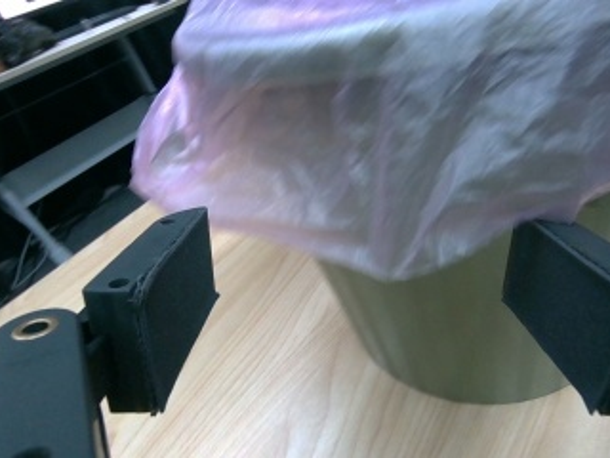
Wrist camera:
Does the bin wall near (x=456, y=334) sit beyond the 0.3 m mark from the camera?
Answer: No
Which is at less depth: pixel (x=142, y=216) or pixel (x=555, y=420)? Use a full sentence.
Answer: Weighing pixel (x=142, y=216) against pixel (x=555, y=420) for camera distance, the nearer is pixel (x=555, y=420).
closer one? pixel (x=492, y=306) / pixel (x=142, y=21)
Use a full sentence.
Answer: Looking at pixel (x=492, y=306) and pixel (x=142, y=21), the camera sits closer to pixel (x=492, y=306).
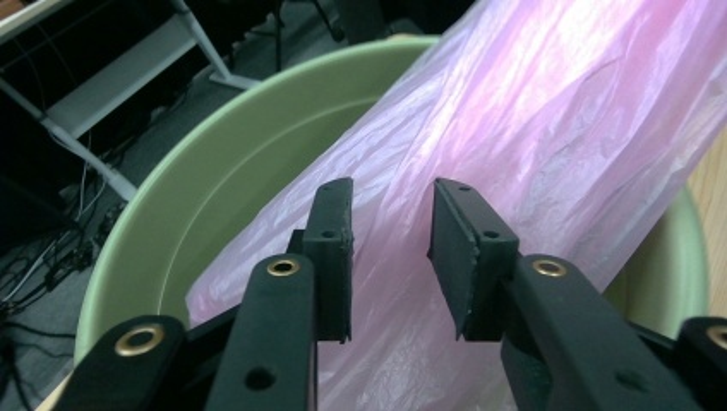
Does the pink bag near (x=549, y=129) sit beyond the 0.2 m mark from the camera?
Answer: No
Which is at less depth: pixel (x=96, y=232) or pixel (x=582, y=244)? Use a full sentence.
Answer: Weighing pixel (x=96, y=232) against pixel (x=582, y=244) for camera distance, the nearer is pixel (x=582, y=244).
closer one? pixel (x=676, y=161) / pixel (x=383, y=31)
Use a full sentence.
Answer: Looking at pixel (x=676, y=161) and pixel (x=383, y=31), the camera sits closer to pixel (x=676, y=161).
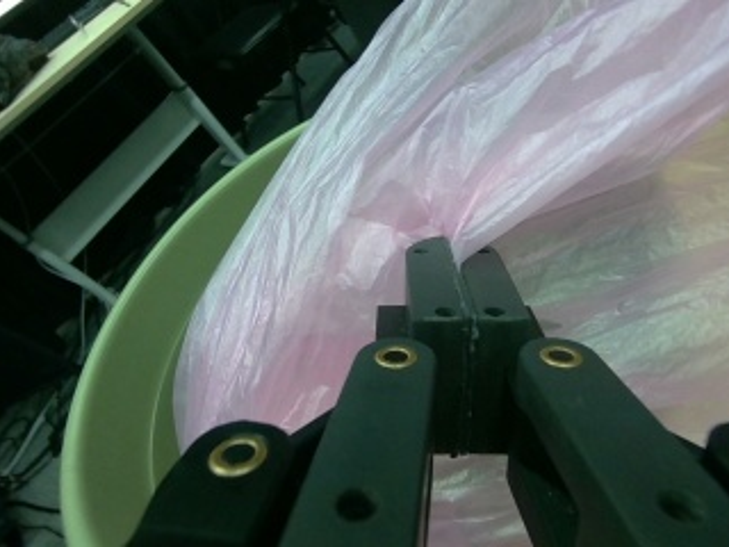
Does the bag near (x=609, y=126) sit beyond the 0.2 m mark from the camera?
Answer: No
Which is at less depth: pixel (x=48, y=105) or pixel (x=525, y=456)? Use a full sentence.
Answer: Weighing pixel (x=48, y=105) against pixel (x=525, y=456) for camera distance, the nearer is pixel (x=525, y=456).
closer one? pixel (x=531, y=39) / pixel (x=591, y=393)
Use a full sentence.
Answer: Looking at pixel (x=531, y=39) and pixel (x=591, y=393), the camera sits closer to pixel (x=591, y=393).
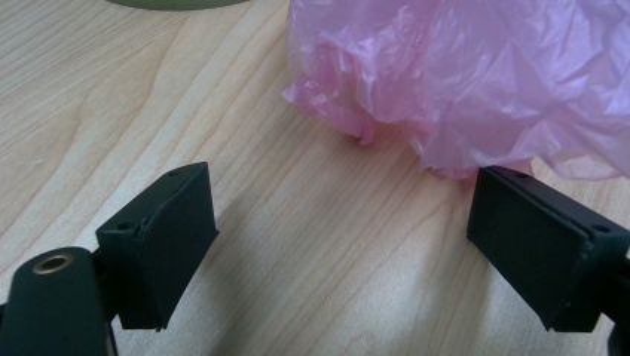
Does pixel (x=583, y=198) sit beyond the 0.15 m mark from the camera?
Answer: No
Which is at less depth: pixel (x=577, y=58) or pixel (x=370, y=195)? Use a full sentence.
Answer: Weighing pixel (x=577, y=58) against pixel (x=370, y=195) for camera distance, the nearer is pixel (x=577, y=58).
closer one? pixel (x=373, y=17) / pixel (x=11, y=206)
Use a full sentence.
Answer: Looking at pixel (x=373, y=17) and pixel (x=11, y=206), the camera sits closer to pixel (x=373, y=17).
